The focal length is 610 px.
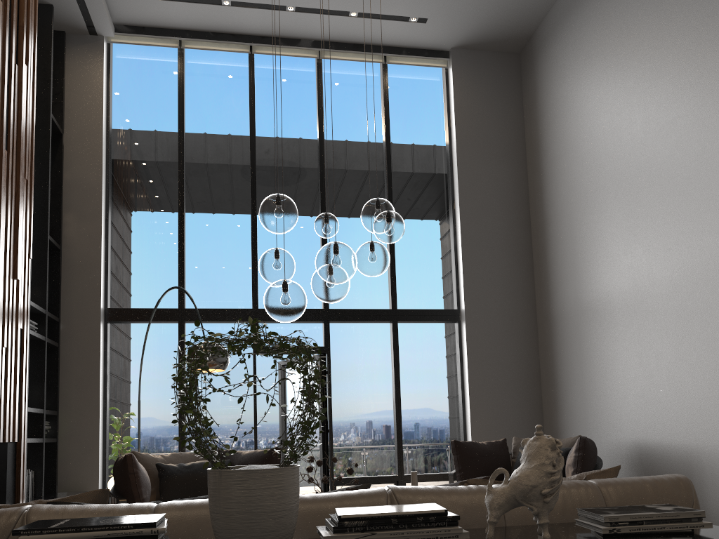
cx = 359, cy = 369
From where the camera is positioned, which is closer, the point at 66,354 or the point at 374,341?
the point at 66,354

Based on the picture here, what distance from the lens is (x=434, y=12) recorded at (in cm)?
734

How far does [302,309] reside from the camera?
337 centimetres

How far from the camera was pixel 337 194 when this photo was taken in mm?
7810

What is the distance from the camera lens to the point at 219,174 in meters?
7.57

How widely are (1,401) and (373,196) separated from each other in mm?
4961

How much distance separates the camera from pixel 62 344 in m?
6.79

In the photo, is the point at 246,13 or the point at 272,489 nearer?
the point at 272,489

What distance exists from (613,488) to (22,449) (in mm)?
4908

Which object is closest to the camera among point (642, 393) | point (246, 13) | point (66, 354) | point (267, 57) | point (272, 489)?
point (272, 489)

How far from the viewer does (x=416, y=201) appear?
799cm

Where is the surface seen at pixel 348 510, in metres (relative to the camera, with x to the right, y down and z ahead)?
(-0.03, 0.34, 1.47)

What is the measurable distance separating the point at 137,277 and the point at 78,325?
0.90 metres

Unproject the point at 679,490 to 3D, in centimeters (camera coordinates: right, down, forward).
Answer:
(99, 37, 190)

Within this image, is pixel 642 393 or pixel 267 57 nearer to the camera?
pixel 642 393

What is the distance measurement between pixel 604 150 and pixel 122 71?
5711 millimetres

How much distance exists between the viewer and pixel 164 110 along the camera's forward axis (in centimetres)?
755

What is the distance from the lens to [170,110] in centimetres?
756

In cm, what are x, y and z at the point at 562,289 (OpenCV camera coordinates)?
(236, -93, 717)

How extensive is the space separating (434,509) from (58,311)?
6466 mm

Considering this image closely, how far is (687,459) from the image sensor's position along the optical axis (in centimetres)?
515

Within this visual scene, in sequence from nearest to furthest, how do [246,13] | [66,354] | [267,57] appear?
[66,354], [246,13], [267,57]

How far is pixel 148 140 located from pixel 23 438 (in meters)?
4.07
